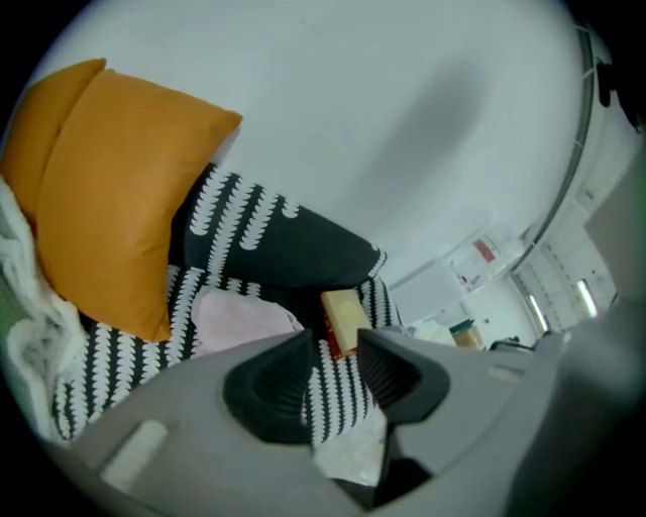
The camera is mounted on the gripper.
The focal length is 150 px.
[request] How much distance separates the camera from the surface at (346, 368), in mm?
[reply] 571
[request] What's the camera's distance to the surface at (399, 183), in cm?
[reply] 52.2
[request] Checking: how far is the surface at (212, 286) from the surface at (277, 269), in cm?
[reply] 24.8
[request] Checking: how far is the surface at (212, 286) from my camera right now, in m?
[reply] 0.470
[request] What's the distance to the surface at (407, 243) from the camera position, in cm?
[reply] 79.2
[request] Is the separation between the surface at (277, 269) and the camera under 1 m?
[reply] Yes.
